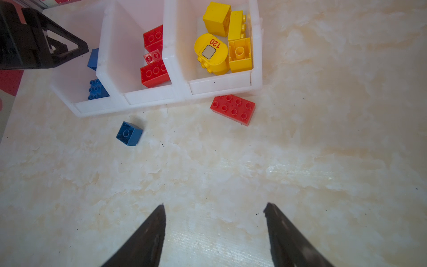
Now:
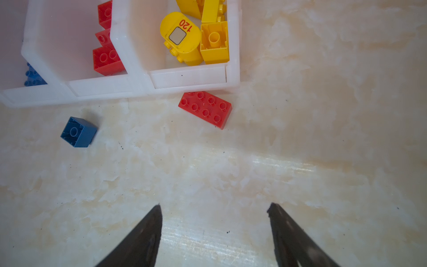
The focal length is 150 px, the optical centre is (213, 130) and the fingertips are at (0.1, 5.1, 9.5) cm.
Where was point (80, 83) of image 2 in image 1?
[133, 94]
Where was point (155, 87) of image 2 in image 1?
[192, 93]
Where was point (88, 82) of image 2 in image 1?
[140, 93]
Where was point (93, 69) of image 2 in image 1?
[141, 83]
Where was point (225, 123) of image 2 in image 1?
[250, 120]
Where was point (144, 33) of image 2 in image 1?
[185, 52]
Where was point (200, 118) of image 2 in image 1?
[229, 116]
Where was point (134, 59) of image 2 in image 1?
[179, 72]
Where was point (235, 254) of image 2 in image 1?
[264, 233]
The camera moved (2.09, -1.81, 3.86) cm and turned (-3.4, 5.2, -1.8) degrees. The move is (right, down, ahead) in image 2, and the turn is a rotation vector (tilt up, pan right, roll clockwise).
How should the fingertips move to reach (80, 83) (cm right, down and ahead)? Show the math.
In image 1: (133, 94)
Lens distortion: small
With the camera's turn undone = (133, 94) rotated by (3.4, -5.2, 1.8) degrees = (114, 79)
Shift in x = 114 - 80 = 34 px
Pixels from centre = 114 - 213 = -99 px
Depth = (focal length * move right - pixels from centre * move ahead) / shift = (150 * 2.09 - (-99) * 3.86) / 34 = (313.5 - (-382.14)) / 34 = 695.64 / 34 = 20.5 cm
Right of the camera ≈ -18.3 cm
Down from the camera ≈ -6.0 cm
From the fingertips = (right, down, depth) - fingertips = (-18.3, -6.0, 20.5) - (0.1, 5.1, 9.5) = (-18.4, -11.1, 11.0) cm
Between the fingers? no
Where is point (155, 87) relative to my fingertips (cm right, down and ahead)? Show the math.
In image 1: (192, 93)
Lens distortion: small
With the camera's turn undone = (192, 93) rotated by (3.4, -5.2, 1.8) degrees = (179, 82)
Shift in x = 179 - 155 = 24 px
Pixels from centre = 179 - 213 = -34 px
Depth = (focal length * move right - pixels from centre * move ahead) / shift = (150 * 2.09 - (-34) * 3.86) / 24 = (313.5 - (-131.24)) / 24 = 444.74 / 24 = 18.5 cm
Right of the camera ≈ -7.3 cm
Down from the camera ≈ -4.9 cm
From the fingertips = (right, down, depth) - fingertips = (-7.3, -4.9, 18.5) - (0.1, 5.1, 9.5) = (-7.4, -10.0, 9.0) cm
Between the fingers? no
